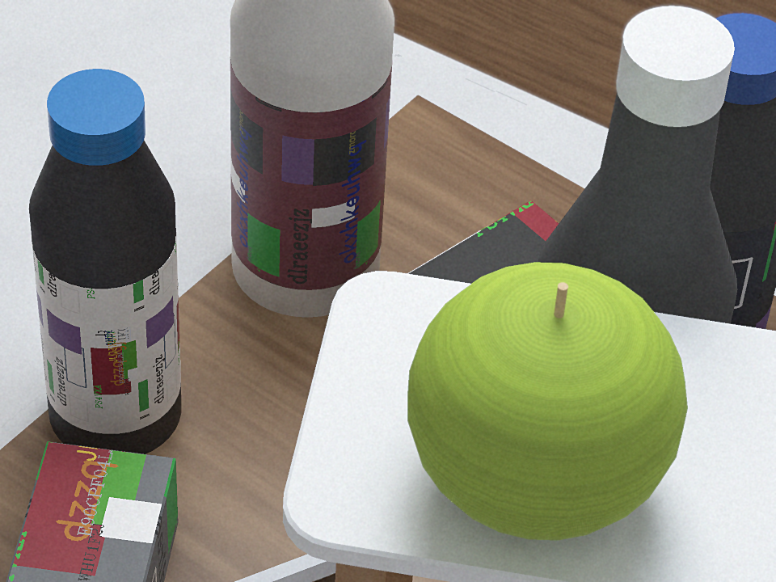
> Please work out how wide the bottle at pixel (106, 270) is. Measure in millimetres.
46
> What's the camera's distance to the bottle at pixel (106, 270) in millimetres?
757
